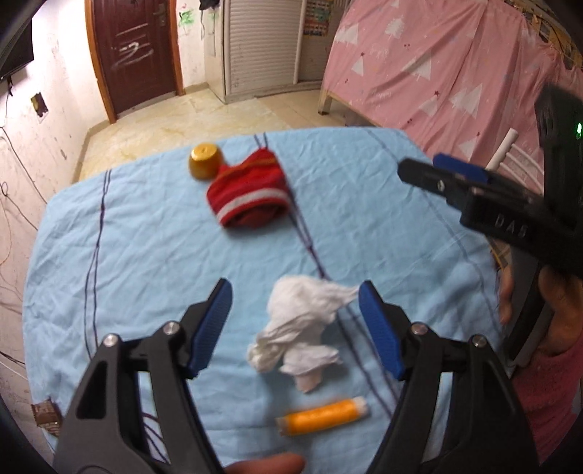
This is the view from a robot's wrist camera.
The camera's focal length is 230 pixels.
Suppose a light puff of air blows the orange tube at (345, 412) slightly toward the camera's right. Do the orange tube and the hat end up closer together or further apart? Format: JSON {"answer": "further apart"}
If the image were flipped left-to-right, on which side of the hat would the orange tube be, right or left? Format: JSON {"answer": "left"}
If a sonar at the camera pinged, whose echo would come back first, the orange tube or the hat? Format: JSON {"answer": "the orange tube"}
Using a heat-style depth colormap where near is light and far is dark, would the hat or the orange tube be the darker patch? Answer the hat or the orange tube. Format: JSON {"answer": "the hat"}
